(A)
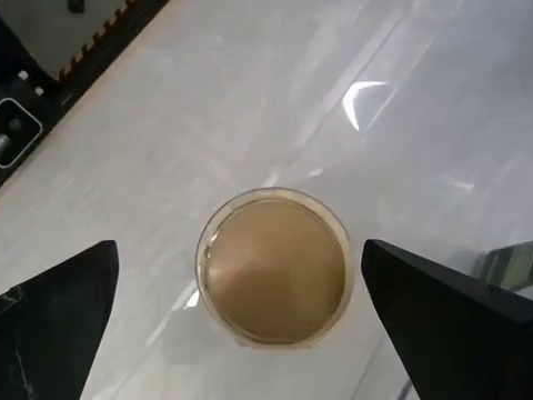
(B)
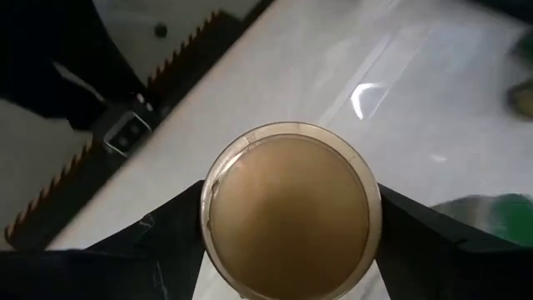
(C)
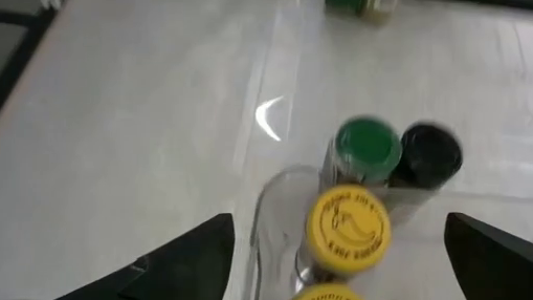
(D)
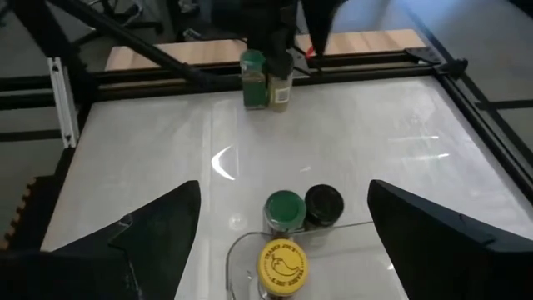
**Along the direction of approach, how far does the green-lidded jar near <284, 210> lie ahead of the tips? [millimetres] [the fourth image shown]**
154 millimetres

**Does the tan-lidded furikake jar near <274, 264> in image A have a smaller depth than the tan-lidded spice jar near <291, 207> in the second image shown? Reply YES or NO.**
NO

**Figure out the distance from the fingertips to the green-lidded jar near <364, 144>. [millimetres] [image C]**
123 millimetres

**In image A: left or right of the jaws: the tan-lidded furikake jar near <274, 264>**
right

